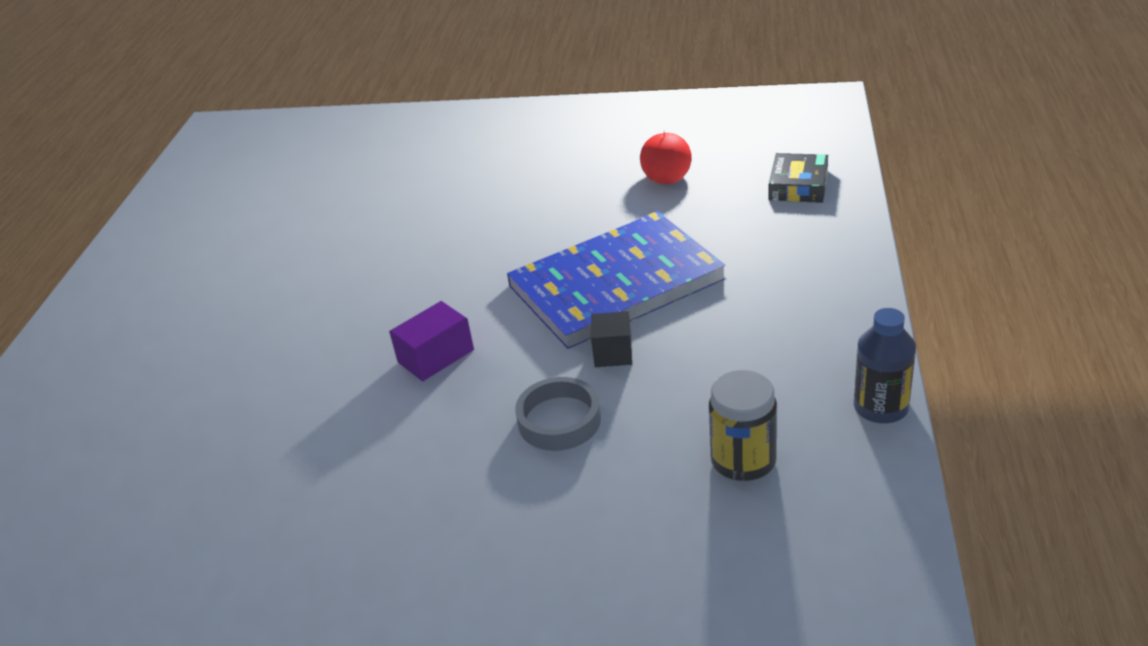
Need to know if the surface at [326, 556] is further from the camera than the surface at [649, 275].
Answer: no
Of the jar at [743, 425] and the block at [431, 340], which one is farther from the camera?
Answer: the block
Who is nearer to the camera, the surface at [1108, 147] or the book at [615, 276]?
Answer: the book at [615, 276]
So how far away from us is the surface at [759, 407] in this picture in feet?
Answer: 3 ft
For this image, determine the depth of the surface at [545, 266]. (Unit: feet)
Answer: 5 ft
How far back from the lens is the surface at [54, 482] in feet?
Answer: 4 ft
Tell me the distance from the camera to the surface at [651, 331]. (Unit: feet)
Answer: 4 ft
